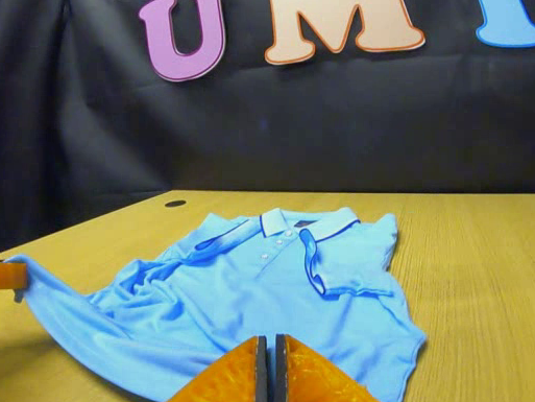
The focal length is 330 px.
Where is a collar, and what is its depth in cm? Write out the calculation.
Location: (278, 220)
Opposite edges: (261, 225), (354, 224)
Span in pixels = sqrt((354 - 261)^2 + (225 - 224)^2) = 93 px
Actual span: about 15.4 cm
Distance = focal length * actual span / span in pixels = 330 * 15.4 / 93 = 54.6 cm
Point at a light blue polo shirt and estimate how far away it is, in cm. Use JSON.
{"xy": [269, 275], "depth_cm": 40.0}
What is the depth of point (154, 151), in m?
0.918
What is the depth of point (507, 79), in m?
0.542
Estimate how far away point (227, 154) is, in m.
0.845
